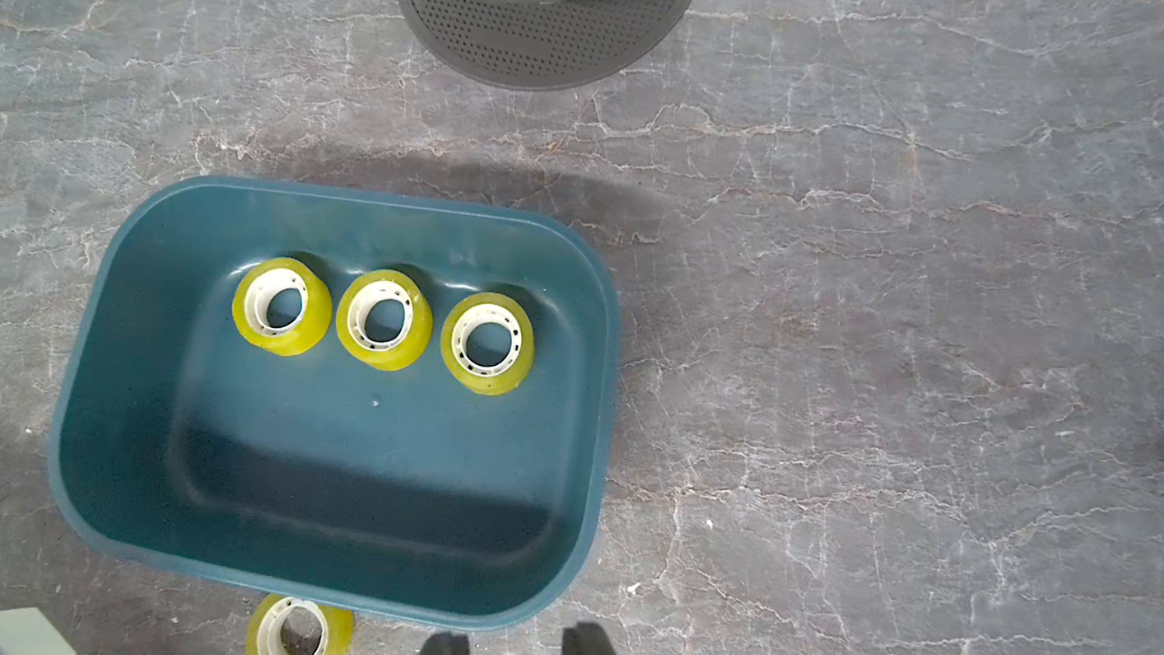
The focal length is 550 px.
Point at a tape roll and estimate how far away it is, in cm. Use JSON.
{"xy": [491, 380], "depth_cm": 27.9}
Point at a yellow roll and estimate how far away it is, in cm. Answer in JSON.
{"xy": [282, 273], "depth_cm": 30.5}
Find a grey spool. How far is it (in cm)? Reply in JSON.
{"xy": [523, 47], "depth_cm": 33.7}
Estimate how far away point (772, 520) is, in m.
0.272
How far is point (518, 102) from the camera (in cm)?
33.3
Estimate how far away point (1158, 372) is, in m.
0.268
